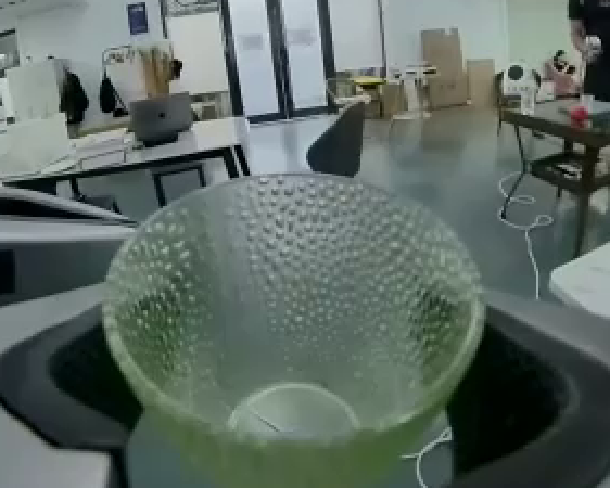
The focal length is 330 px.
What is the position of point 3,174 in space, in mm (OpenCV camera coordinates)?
(-1357, -202, 1154)

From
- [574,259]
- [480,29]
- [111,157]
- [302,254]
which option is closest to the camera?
[302,254]

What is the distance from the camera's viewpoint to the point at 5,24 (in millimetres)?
3146

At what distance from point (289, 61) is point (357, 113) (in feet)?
12.957

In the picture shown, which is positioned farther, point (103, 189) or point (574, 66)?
point (574, 66)

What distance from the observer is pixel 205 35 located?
410.9cm

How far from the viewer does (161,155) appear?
127.0 centimetres

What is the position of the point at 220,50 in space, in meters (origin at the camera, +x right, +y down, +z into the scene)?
(-1.316, -2.858, 4.266)

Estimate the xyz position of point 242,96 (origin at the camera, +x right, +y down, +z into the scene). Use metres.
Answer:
(-1.001, -2.261, 4.700)

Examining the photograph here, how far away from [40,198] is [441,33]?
561.2 cm

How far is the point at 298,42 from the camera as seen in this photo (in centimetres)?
438.2

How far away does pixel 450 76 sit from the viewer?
4.544m

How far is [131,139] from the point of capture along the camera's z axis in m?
1.444

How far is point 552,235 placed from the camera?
1612mm

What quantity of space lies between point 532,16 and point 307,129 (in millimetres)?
4752

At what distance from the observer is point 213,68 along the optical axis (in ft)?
14.377

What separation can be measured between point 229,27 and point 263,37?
1.884 ft

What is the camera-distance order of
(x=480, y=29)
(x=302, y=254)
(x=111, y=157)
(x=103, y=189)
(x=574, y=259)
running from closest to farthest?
(x=302, y=254), (x=111, y=157), (x=574, y=259), (x=103, y=189), (x=480, y=29)

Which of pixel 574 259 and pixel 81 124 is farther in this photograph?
pixel 81 124

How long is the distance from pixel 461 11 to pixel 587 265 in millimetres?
5711

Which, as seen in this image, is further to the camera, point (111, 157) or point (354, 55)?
point (354, 55)

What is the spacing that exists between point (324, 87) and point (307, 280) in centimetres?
532.9

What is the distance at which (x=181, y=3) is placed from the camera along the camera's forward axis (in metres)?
3.789
